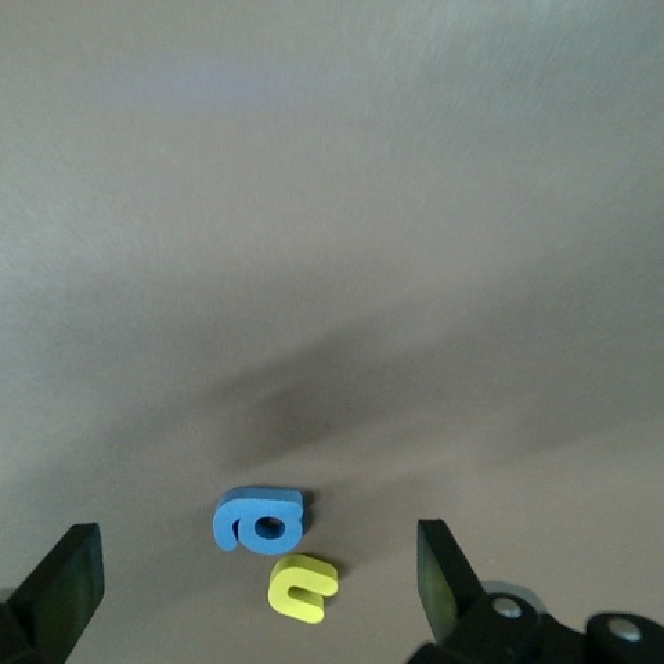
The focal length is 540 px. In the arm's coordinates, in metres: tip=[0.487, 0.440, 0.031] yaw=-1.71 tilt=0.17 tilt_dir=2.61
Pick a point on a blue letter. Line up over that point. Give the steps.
Blue letter: at (260, 519)
Going straight down, the gripper lands at: (272, 471)
Gap right in the picture ~ -0.004 m
Gap up in the picture ~ -0.019 m
Picture right, in the arm's axes = (cos(yaw), sin(yaw)) = (cos(-1.71), sin(-1.71)) = (-0.139, -0.990)
Picture up, in the arm's axes = (-sin(yaw), cos(yaw)) = (0.990, -0.139)
Move = gap right * picture right + gap up * picture up = -0.004 * (-0.139, -0.990) + (-0.019) * (0.990, -0.139) = (-0.018, 0.007) m
Goal = tip + move = (0.487, 0.440) + (-0.018, 0.007) = (0.469, 0.447) m
Length of the move = sqrt((-0.018)**2 + 0.007**2) = 0.019 m
Lined up to begin with (within 0.02 m)? 0.019 < 0.02, so yes
